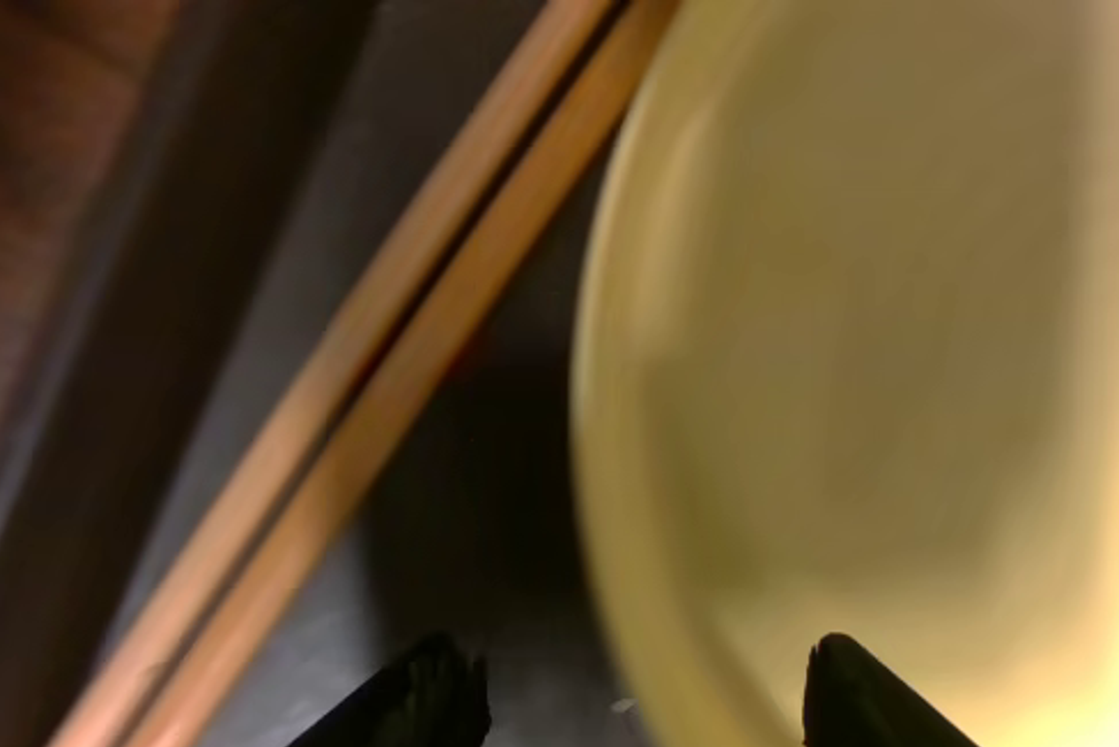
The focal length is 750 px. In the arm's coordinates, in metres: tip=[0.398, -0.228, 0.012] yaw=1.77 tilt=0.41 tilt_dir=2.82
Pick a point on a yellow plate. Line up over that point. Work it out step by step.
Yellow plate: at (966, 359)
Going straight down, the gripper lands at: (601, 640)
Offset right in the image: about 0.059 m
Offset up in the image: about 0.040 m
Image right, in the arm's axes = (cos(yaw), sin(yaw)) = (cos(1.77), sin(1.77)) = (-0.198, 0.980)
Image up, in the arm's axes = (-sin(yaw), cos(yaw)) = (-0.980, -0.198)
Move = offset right * image right + offset up * image up = 0.059 * (-0.198, 0.980) + 0.040 * (-0.980, -0.198) = (-0.051, 0.050) m
New position = tip + move = (0.398, -0.228) + (-0.051, 0.050) = (0.347, -0.178) m
Length of the move = sqrt((-0.051)^2 + 0.050^2) = 0.071 m
Lined up before the move (within 0.02 m)? 0.071 >= 0.02, so no
